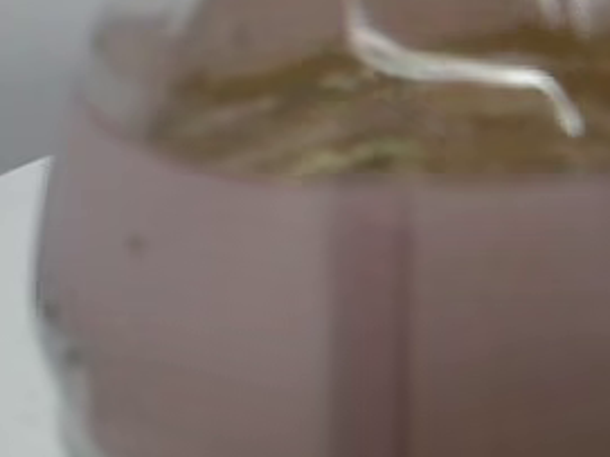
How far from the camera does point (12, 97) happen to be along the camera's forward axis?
1.908 ft

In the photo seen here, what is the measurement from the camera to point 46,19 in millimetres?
577

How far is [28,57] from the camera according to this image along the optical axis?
0.579m

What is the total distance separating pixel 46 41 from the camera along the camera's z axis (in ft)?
1.908
